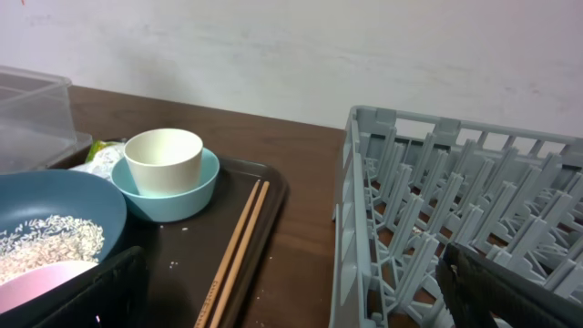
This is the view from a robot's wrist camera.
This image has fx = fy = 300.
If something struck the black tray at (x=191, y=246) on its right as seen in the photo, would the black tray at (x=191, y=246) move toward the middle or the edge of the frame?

The edge

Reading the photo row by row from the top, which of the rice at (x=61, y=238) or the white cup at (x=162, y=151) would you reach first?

The white cup

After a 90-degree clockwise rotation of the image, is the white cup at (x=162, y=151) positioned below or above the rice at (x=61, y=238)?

Below

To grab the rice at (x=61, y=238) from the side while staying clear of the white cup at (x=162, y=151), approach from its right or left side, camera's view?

Left

